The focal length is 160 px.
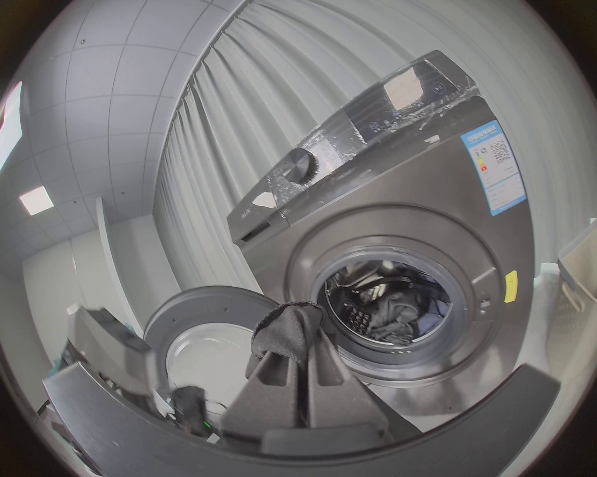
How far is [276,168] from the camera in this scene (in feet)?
1.000

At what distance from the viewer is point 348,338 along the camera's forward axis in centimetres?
39.8

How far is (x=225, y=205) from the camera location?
1.246 meters

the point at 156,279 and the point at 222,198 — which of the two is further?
the point at 156,279

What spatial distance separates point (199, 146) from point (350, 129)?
1.709 m

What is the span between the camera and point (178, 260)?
2.525 m

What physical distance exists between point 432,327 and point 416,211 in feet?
1.118

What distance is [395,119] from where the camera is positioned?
0.162 metres

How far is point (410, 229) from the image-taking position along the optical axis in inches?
8.19

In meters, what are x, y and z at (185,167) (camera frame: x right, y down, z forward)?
(-1.334, -0.829, 1.568)

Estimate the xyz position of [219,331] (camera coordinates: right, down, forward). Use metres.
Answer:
(-0.182, 0.216, 0.316)

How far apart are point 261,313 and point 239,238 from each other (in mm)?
203

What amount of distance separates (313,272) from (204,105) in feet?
6.168

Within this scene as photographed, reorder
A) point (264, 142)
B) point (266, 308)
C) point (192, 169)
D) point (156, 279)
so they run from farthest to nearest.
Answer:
point (156, 279) → point (192, 169) → point (264, 142) → point (266, 308)

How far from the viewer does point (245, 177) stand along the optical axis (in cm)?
106.3

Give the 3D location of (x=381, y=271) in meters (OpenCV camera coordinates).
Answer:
(0.298, 0.122, 0.536)

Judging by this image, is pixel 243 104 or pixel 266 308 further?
pixel 243 104

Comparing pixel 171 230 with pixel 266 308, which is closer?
pixel 266 308

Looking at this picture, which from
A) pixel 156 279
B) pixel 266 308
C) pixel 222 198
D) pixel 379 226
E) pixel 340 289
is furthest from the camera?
pixel 156 279

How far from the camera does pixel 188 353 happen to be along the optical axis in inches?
10.99

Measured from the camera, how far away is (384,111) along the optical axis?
0.167 m

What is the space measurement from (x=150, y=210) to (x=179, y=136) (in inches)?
111.15

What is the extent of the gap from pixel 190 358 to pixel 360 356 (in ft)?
1.371
